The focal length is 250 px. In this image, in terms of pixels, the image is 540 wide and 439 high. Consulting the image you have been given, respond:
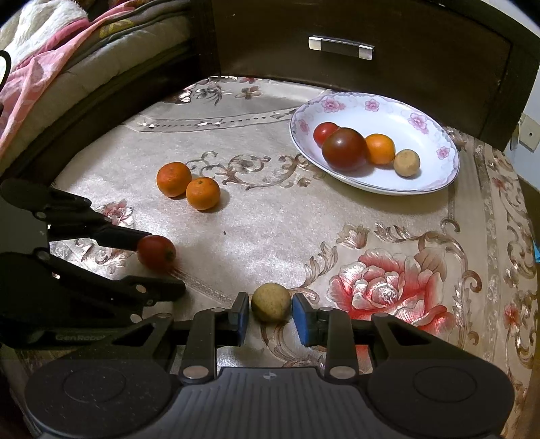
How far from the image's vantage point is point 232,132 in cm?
28.7

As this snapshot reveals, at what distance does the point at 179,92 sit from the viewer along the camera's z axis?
0.371 meters

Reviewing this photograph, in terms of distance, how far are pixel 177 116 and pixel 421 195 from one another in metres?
0.339

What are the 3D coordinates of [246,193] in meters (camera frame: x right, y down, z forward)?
(-0.023, -0.042, 0.229)

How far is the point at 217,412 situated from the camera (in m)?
0.043

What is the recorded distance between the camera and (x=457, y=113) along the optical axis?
0.239 m

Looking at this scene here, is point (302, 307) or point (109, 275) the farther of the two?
point (109, 275)

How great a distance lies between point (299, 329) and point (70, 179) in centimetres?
34.3

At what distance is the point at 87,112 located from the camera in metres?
0.260

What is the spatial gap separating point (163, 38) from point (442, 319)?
53.9 cm

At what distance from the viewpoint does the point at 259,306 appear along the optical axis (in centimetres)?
14.2

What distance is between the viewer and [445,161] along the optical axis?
0.659ft

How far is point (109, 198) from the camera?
0.240 metres

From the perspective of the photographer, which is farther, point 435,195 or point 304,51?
point 304,51

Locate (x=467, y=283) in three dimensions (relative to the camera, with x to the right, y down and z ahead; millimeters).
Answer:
(160, 37, 154)

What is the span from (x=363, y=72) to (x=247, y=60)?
0.636ft

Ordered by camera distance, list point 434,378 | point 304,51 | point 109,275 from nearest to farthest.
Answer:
point 434,378
point 109,275
point 304,51

